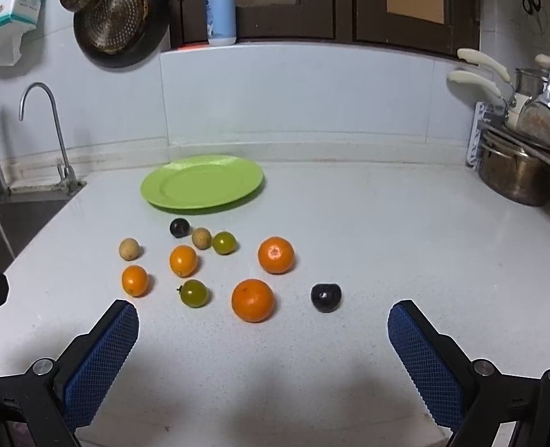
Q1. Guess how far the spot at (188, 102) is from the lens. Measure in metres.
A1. 0.571 metres

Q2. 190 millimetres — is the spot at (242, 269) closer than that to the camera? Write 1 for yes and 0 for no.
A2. 0

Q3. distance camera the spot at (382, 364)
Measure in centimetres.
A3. 23.5 centimetres

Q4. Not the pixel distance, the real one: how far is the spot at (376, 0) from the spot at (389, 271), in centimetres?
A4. 57.8 centimetres

